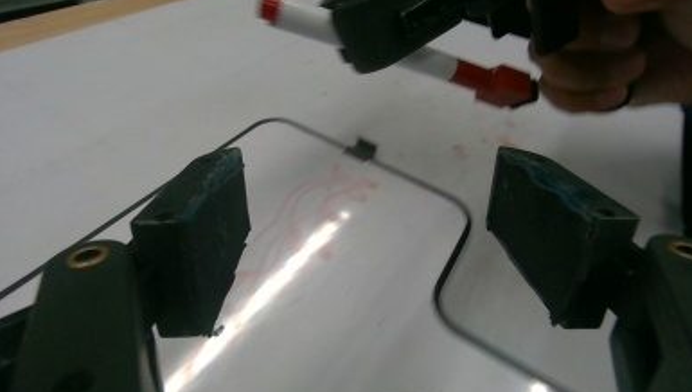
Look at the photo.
more distant of the spot at x=263, y=364 / the spot at x=121, y=29 = spot at x=121, y=29
the marker at x=432, y=63 depth (from camera) (inches) = 5.9
estimated depth of the spot at x=178, y=87 (inches) = 12.0
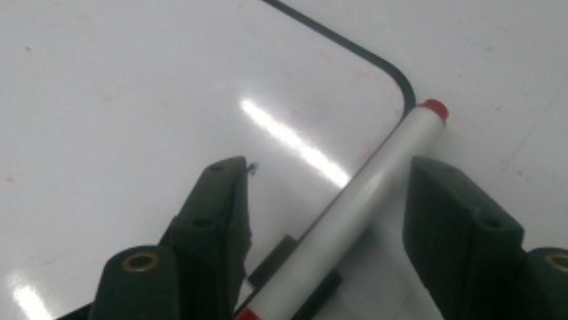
the red-capped marker at x=350, y=219 depth (from camera) (inches) = 4.5
estimated depth of the spot at x=41, y=237 (inches) = 4.8
